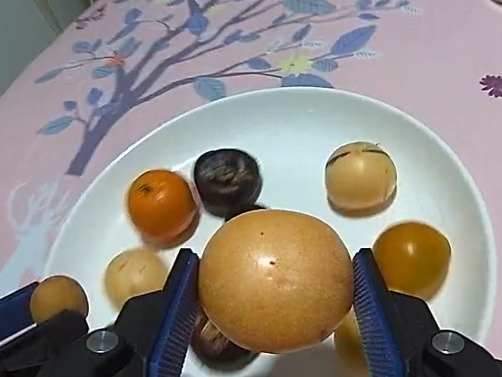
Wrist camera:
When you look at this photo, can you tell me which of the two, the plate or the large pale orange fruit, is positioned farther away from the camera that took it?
The plate
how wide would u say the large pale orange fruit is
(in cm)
4.1 cm
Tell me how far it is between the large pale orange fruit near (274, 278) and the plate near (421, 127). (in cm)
16.9 cm
